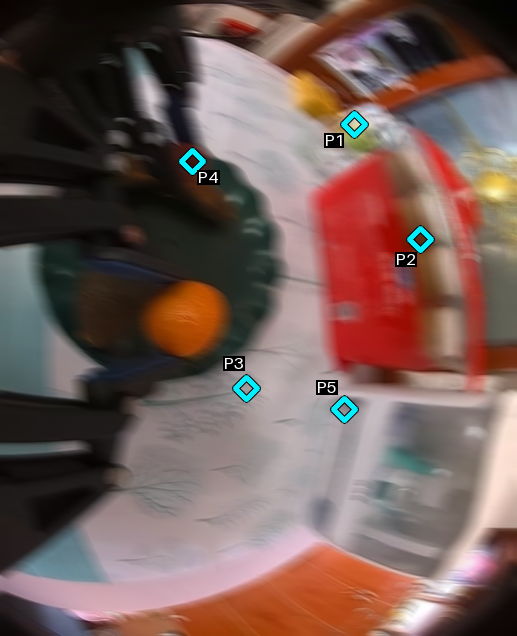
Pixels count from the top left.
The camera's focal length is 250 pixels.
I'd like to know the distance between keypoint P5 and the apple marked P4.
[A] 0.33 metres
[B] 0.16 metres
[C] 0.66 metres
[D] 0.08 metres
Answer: A
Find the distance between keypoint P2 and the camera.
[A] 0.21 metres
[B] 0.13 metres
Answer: A
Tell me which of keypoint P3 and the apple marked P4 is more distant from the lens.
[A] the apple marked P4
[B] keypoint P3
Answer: B
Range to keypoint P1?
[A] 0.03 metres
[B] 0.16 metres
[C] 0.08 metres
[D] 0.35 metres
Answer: D
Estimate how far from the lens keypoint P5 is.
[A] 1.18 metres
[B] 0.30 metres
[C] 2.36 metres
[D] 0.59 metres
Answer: B
